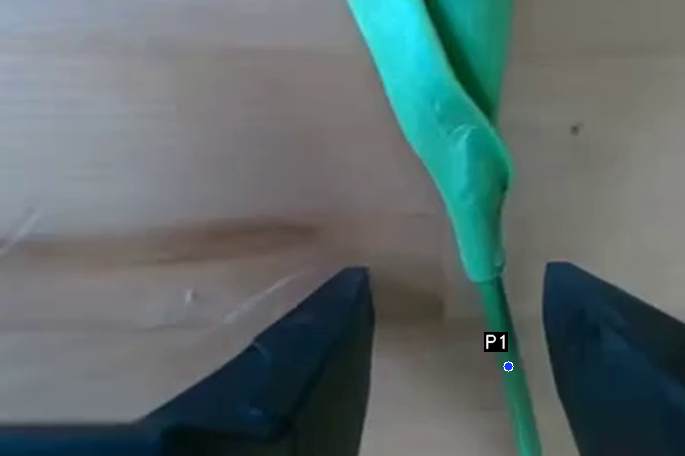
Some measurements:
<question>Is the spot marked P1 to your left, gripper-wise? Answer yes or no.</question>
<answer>No.</answer>
